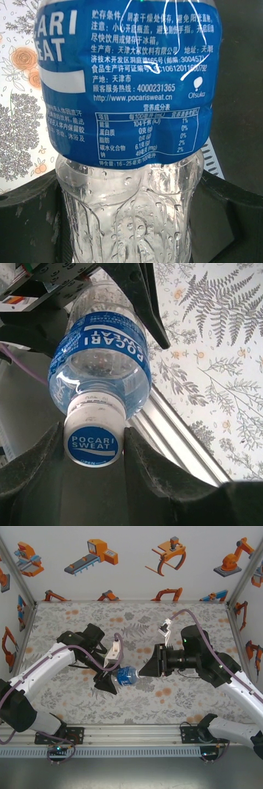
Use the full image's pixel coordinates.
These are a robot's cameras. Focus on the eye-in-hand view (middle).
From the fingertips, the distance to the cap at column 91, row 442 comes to 1.3 cm.
